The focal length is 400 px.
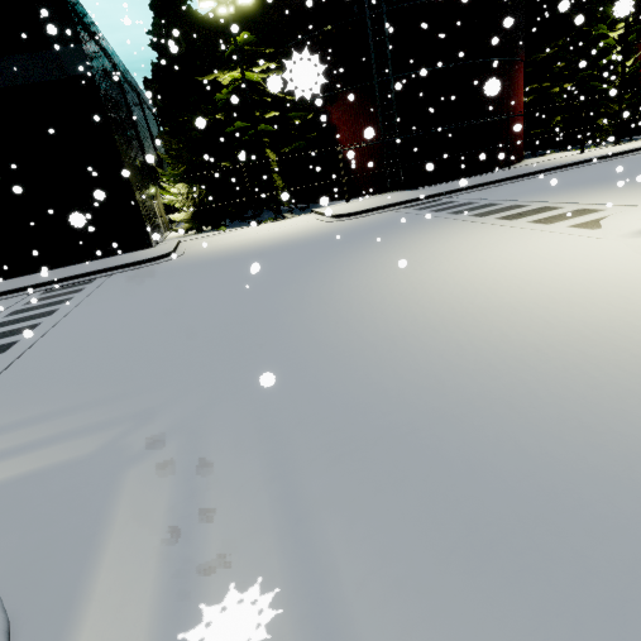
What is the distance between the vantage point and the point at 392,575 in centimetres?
248

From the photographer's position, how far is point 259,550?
286 cm

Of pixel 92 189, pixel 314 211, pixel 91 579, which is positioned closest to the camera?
pixel 91 579

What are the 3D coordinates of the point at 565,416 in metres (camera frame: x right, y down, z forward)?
(2.19, 0.86, 3.53)

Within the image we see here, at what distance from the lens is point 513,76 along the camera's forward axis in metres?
25.4

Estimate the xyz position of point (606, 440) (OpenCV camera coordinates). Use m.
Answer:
(2.30, 0.97, 3.16)

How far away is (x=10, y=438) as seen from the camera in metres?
5.19

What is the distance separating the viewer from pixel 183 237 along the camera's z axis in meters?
23.9

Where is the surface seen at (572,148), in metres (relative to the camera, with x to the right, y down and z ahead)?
(19.24, -13.08, 30.99)

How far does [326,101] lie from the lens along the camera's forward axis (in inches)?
975

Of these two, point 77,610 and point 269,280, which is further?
point 269,280

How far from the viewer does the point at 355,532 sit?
2.82 m

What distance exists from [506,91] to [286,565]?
2970 cm

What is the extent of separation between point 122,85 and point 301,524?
3012 cm

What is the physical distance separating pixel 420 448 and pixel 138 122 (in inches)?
1316

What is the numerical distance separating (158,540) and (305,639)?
4.83 feet

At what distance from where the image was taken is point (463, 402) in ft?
13.2

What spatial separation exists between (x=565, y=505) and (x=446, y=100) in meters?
25.6

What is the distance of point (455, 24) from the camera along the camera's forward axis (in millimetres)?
22433

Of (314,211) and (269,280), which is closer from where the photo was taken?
(269,280)

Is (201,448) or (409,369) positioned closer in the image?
(201,448)

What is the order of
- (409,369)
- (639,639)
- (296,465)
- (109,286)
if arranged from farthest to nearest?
(109,286), (409,369), (296,465), (639,639)

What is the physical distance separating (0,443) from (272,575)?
4442mm
